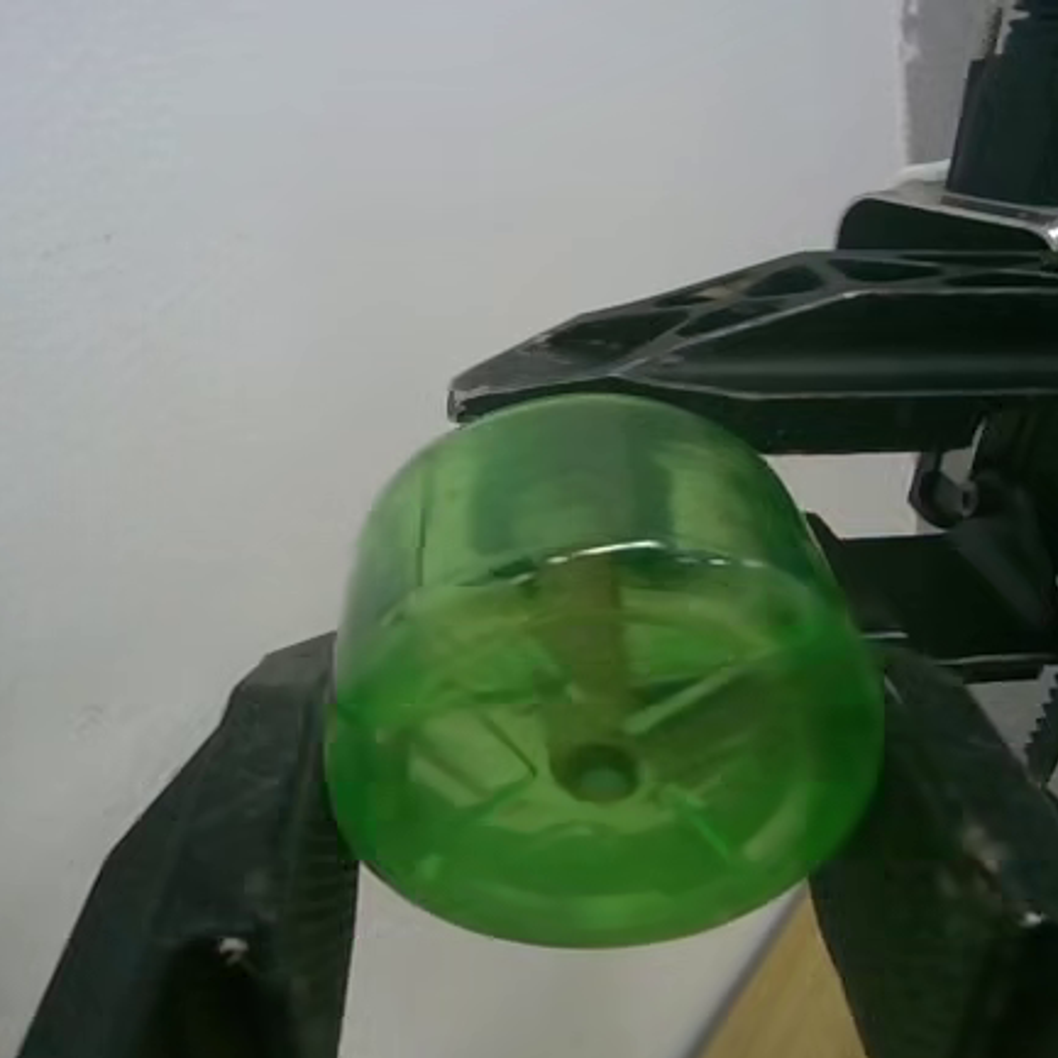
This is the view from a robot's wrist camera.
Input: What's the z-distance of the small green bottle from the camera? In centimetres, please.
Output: 6.6 cm.
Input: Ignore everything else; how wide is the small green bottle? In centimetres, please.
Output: 3.7 cm.
